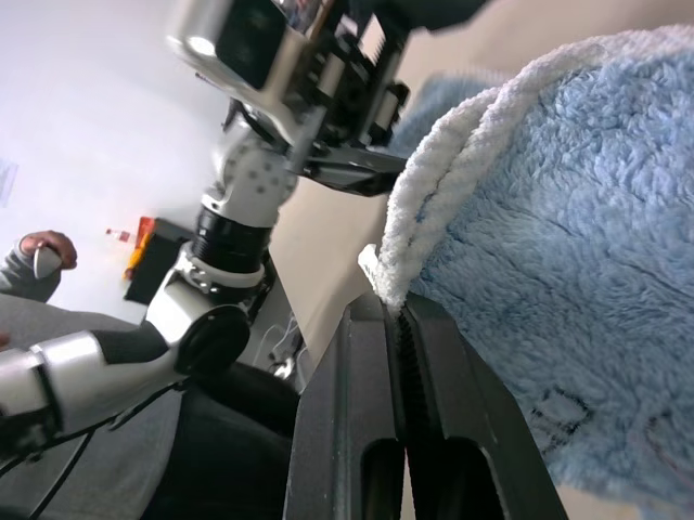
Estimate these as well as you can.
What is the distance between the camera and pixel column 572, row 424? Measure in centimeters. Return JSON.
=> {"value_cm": 9.0}
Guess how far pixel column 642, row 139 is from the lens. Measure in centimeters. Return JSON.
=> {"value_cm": 9.0}
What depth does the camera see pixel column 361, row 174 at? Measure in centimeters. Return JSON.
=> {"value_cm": 19.0}
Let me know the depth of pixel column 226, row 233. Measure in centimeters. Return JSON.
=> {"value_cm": 31.5}
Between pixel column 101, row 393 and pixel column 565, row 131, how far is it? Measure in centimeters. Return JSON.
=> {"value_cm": 31.8}
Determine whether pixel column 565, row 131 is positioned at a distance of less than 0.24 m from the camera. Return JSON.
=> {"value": true}
